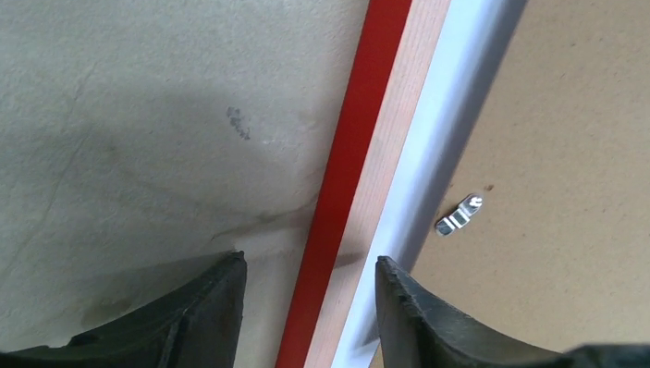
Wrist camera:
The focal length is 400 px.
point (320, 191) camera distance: 16 cm
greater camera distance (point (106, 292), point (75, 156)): point (106, 292)
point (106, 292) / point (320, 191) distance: 8 cm
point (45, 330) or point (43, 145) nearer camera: point (43, 145)
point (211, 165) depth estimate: 13 cm
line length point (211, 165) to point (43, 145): 4 cm
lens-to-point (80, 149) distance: 11 cm
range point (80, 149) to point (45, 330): 6 cm
